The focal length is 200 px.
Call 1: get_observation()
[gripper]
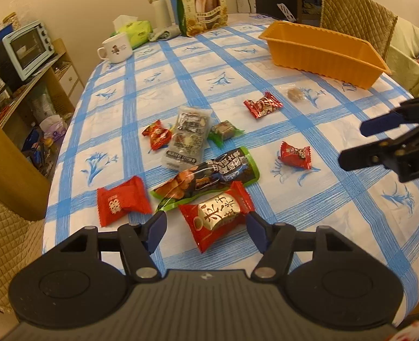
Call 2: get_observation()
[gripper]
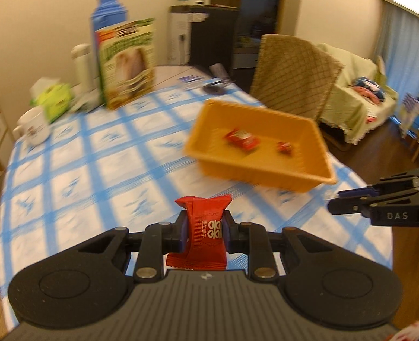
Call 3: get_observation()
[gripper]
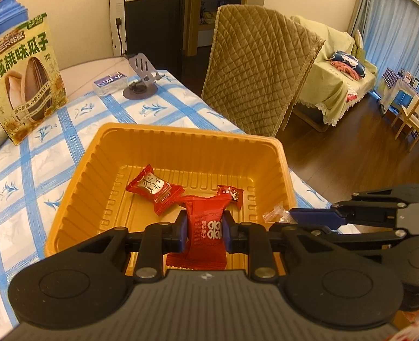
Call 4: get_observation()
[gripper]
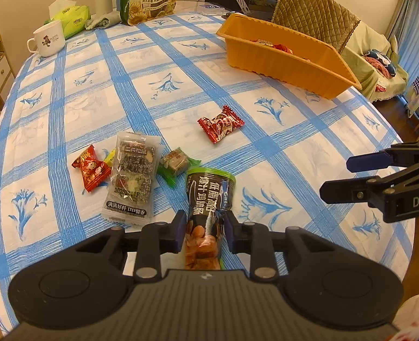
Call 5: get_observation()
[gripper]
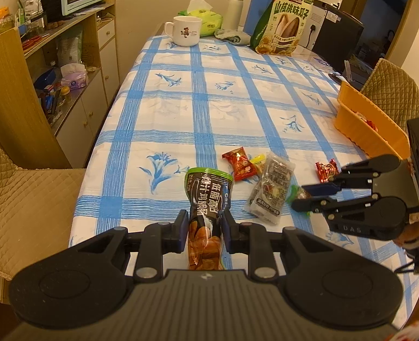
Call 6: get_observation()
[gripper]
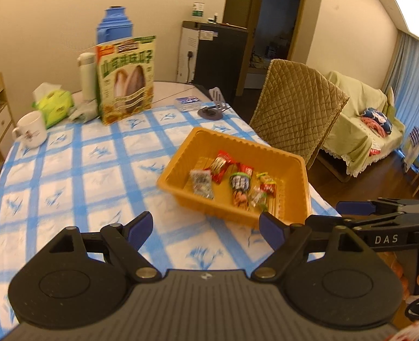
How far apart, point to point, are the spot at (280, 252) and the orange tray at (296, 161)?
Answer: 412 millimetres.
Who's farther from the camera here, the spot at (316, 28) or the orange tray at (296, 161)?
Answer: The spot at (316, 28).
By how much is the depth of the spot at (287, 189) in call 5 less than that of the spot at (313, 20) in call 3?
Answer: 1364 millimetres.
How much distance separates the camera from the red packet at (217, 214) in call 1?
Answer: 168 millimetres.
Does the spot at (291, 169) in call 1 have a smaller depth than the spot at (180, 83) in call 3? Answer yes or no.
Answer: Yes.
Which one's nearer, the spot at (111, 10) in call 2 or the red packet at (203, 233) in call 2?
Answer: The red packet at (203, 233) in call 2.
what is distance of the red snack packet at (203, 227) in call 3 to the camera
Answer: 134 millimetres.
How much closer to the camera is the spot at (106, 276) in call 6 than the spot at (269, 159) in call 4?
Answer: 173 millimetres.
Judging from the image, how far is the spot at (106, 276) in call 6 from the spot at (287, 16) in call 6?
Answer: 4641 millimetres.
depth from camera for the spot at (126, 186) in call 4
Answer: 163 millimetres.
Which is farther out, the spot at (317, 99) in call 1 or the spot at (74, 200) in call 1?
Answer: The spot at (317, 99) in call 1.
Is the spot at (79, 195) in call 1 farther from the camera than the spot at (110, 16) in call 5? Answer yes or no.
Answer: No.
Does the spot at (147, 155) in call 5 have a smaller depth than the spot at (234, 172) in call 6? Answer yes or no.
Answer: Yes.
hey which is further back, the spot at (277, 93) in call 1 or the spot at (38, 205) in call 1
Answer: The spot at (38, 205) in call 1.
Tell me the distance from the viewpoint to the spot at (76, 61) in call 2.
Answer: 524 millimetres.
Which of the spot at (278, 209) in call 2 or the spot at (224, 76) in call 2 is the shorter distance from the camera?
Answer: The spot at (278, 209) in call 2.
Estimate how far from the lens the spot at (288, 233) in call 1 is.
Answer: 88 millimetres.
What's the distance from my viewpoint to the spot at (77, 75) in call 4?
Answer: 286 millimetres.
